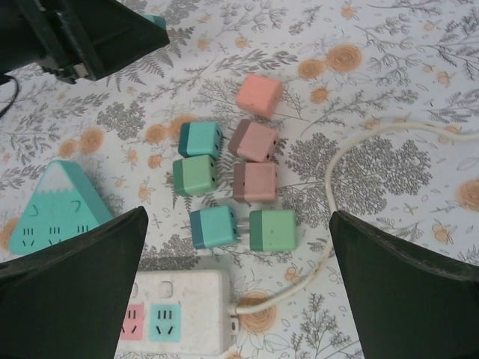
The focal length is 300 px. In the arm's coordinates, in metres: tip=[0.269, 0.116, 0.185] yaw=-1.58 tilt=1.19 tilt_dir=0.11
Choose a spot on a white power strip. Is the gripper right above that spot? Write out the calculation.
White power strip: pixel (177, 315)
Spot straight below the gripper: (285, 241)
Offset right in the image ≈ -0.110 m
Offset up in the image ≈ -0.071 m
Image right, in the arm's axes = (cos(yaw), sin(yaw)) = (cos(-1.58), sin(-1.58)) = (-0.009, -1.000)
Image up, in the arm's axes = (-sin(yaw), cos(yaw)) = (1.000, -0.009)
Move = offset right × image right + offset up × image up = -0.110 × (-0.009, -1.000) + (-0.071) × (1.000, -0.009) = (-0.070, 0.111) m
Goal = tip + move = (0.269, 0.116) + (-0.070, 0.111) = (0.199, 0.227) m
Distance to move = √((-0.070)² + 0.111²) = 0.131 m
Lined up (within 0.02 m)? 0.131 ≥ 0.02, so no
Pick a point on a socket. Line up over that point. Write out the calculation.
Socket: pixel (65, 207)
Spot straight below the gripper: (285, 241)
Offset right in the image ≈ -0.261 m
Offset up in the image ≈ 0.045 m
Image right, in the arm's axes = (cos(yaw), sin(yaw)) = (cos(-1.58), sin(-1.58)) = (-0.009, -1.000)
Image up, in the arm's axes = (-sin(yaw), cos(yaw)) = (1.000, -0.009)
Move = offset right × image right + offset up × image up = -0.261 × (-0.009, -1.000) + 0.045 × (1.000, -0.009) = (0.047, 0.261) m
Goal = tip + move = (0.269, 0.116) + (0.047, 0.261) = (0.316, 0.377) m
Distance to move = √(0.047² + 0.261²) = 0.265 m
Lined up before moving (within 0.02 m)? 0.265 ≥ 0.02, so no
